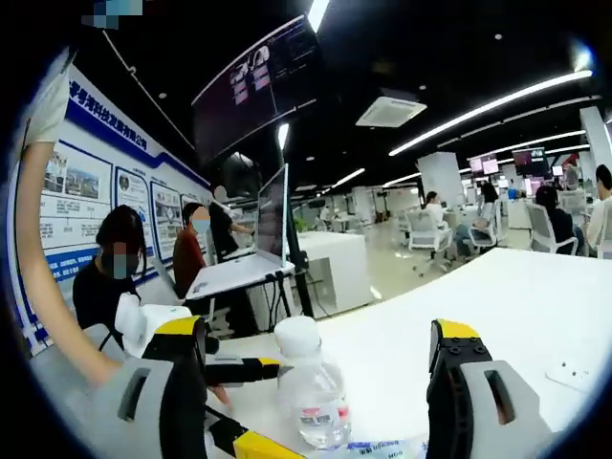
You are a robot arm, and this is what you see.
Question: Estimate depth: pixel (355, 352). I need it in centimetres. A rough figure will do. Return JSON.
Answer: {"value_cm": 32}

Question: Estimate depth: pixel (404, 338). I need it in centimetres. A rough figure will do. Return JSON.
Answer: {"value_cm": 32}

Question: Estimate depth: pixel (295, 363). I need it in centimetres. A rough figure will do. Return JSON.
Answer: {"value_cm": 13}

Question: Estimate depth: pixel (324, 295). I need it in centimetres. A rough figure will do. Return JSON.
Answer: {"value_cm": 214}

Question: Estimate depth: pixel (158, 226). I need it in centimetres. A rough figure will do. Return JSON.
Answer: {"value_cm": 204}

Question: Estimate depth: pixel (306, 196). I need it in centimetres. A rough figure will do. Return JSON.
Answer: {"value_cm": 479}

